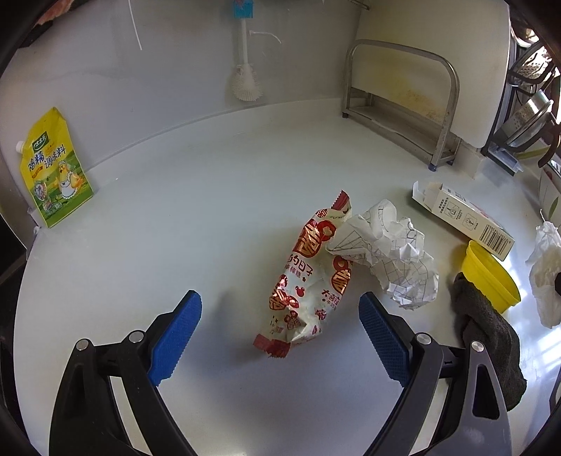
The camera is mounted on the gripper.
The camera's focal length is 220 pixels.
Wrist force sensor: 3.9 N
Which is at less depth: pixel x=406, y=216 or the candy wrapper at x=309, y=281? -> The candy wrapper at x=309, y=281 is nearer.
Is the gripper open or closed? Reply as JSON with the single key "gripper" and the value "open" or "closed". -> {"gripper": "open"}
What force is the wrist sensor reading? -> 3.9 N
how far away is pixel x=117, y=319 from the camera in this shot -> The depth is 5.0 inches.
closer one? pixel x=333, y=159 / pixel x=312, y=305 -> Pixel x=312, y=305, I think.
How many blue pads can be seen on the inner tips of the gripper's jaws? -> Two blue pads
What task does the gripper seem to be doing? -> Picking up trash from a white surface
By how much does the camera's distance to pixel x=244, y=134 exceed its distance to pixel x=380, y=269? -> It's 8.2 inches deeper.
